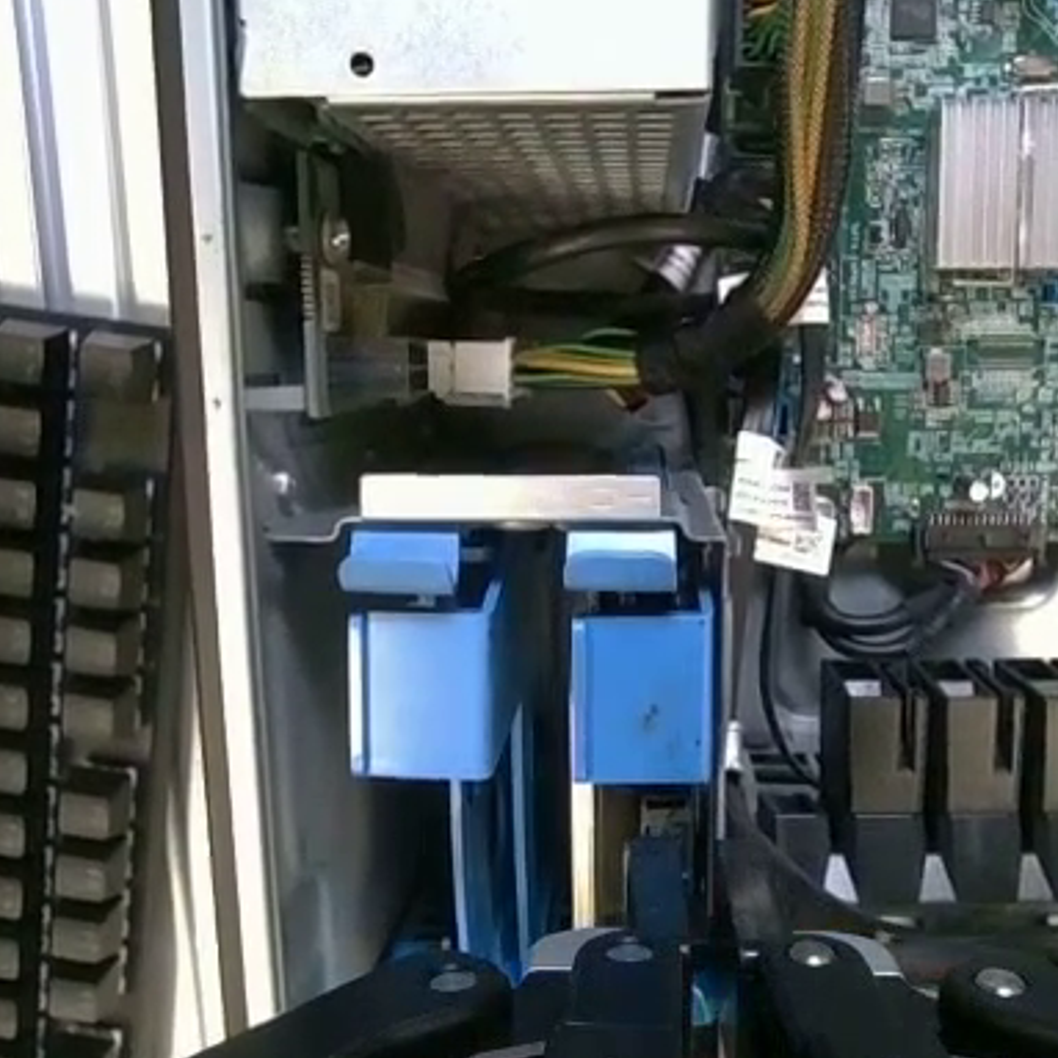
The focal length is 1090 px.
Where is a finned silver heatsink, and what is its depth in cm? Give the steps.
Pixel: (1023, 164)
Edges: (1024, 92), (1024, 269)
Size in the image = 269 - 92 = 177 px
Actual size ≈ 4.4 cm
Depth = focal length · actual size / size in the image = 1090 · 4.4 / 177 = 27.1 cm
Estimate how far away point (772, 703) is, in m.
0.307
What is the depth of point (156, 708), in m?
0.318
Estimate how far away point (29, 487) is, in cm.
29.0
